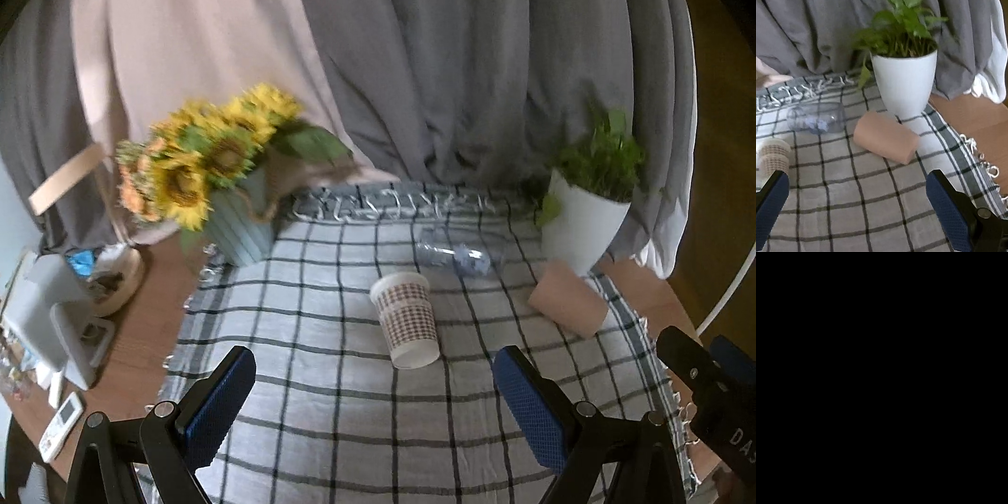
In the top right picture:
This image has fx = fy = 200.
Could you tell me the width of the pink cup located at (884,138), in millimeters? 73 millimetres.
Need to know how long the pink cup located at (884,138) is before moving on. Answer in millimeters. 117 millimetres.
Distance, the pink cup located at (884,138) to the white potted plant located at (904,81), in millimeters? 119 millimetres.
